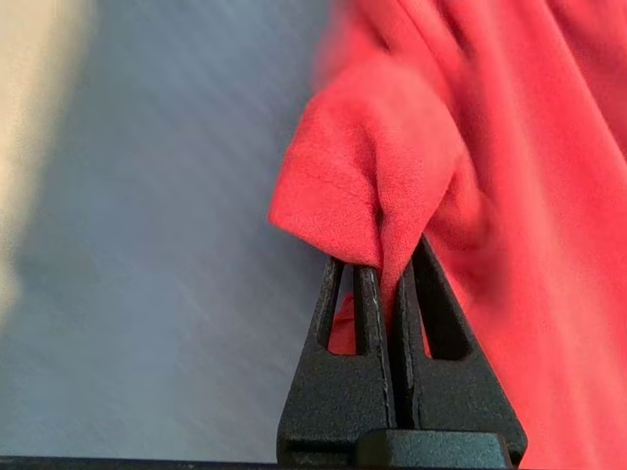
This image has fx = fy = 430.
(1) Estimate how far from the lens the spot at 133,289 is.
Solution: approx. 0.143 m
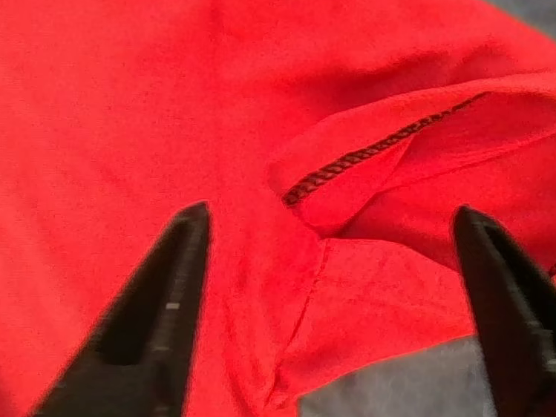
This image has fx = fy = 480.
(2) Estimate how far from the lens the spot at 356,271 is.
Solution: approx. 0.165 m
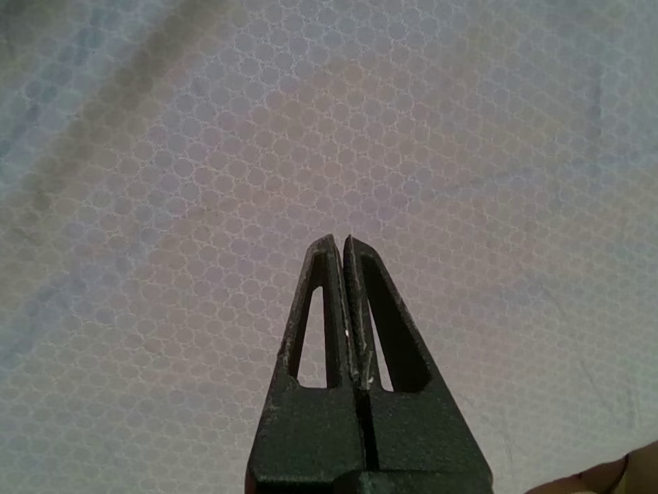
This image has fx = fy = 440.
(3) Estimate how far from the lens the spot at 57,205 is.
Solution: approx. 0.154 m
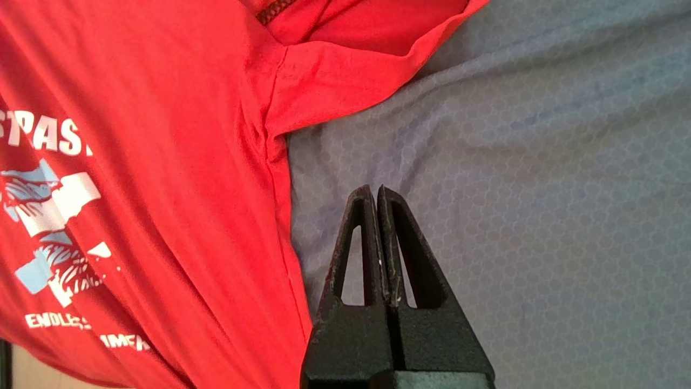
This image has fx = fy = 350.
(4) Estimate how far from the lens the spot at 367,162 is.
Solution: approx. 0.212 m
